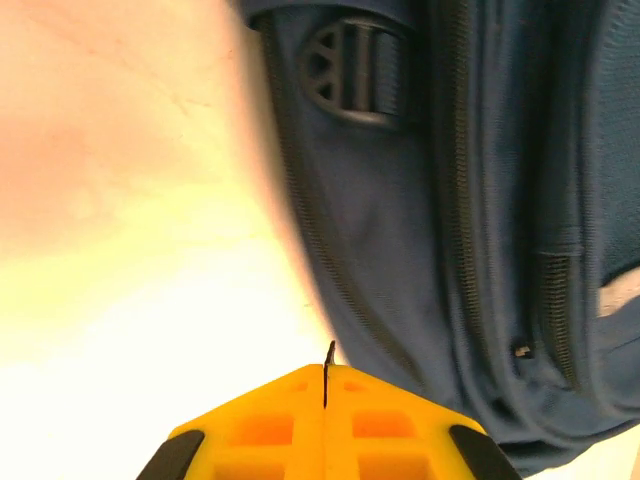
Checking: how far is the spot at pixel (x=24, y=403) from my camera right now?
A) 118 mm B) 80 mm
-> A
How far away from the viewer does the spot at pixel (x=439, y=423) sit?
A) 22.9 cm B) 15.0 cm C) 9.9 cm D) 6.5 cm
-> D
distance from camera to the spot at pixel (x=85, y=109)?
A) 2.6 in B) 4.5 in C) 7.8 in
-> B
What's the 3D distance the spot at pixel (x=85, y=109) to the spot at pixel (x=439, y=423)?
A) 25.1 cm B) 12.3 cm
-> B
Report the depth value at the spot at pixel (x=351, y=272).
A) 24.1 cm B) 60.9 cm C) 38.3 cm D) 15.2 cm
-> D
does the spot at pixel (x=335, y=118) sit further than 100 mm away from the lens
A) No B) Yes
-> B
